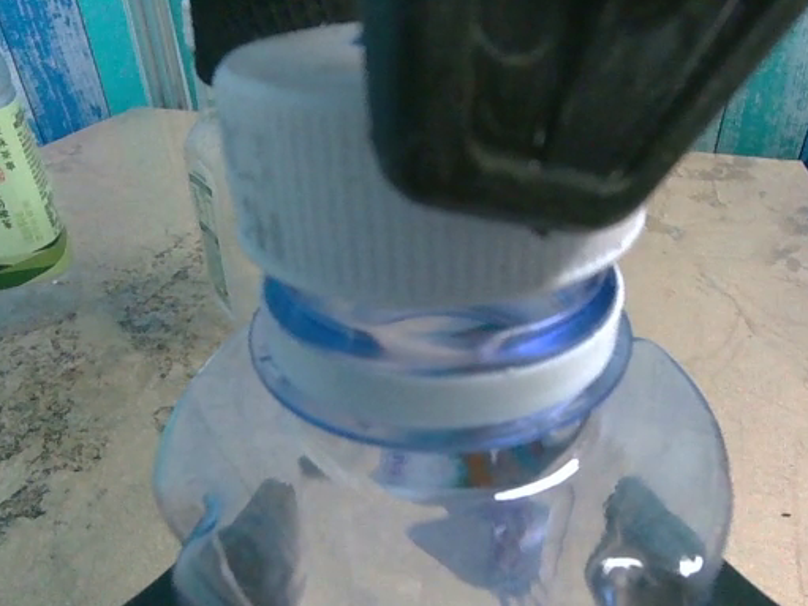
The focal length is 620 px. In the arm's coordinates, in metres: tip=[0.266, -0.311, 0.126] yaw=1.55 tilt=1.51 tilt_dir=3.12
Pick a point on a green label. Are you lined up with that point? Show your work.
Green label: at (2, 238)
Going straight down, the gripper lands: below the picture
Offset right in the picture ≈ -0.223 m
Offset up in the picture ≈ 0.206 m
Picture right, in the arm's axes = (cos(yaw), sin(yaw)) = (cos(1.55), sin(1.55)) = (0.021, 1.000)
Picture up, in the arm's axes = (-sin(yaw), cos(yaw)) = (-1.000, 0.021)
Move = offset right × picture right + offset up × picture up = -0.223 × (0.021, 1.000) + 0.206 × (-1.000, 0.021) = (-0.211, -0.219) m
Goal = tip + move = (0.266, -0.311) + (-0.211, -0.219) = (0.055, -0.530) m
Distance to move = √((-0.211)² + (-0.219)²) = 0.304 m
Lined up (within 0.02 m)? 0.304 ≥ 0.02, so no
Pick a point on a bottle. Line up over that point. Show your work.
Bottle: at (5, 282)
Going straight down, the gripper lands: below the picture
Offset right in the picture ≈ -0.229 m
Offset up in the picture ≈ 0.203 m
Picture right, in the arm's axes = (cos(yaw), sin(yaw)) = (cos(1.55), sin(1.55)) = (0.021, 1.000)
Picture up, in the arm's axes = (-sin(yaw), cos(yaw)) = (-1.000, 0.021)
Move = offset right × picture right + offset up × picture up = -0.229 × (0.021, 1.000) + 0.203 × (-1.000, 0.021) = (-0.208, -0.225) m
Goal = tip + move = (0.266, -0.311) + (-0.208, -0.225) = (0.058, -0.536) m
Distance to move = √((-0.208)² + (-0.225)²) = 0.306 m
Lined up before the move (within 0.02 m)? 0.306 ≥ 0.02, so no
